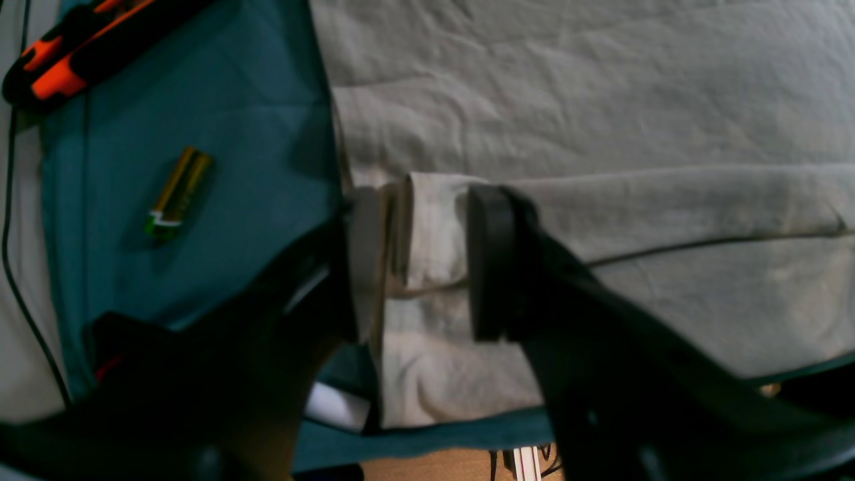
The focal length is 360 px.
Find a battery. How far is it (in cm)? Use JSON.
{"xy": [188, 176], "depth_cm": 19.2}
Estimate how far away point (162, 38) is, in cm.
19.7
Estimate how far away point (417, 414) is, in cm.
19.0
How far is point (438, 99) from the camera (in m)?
0.206
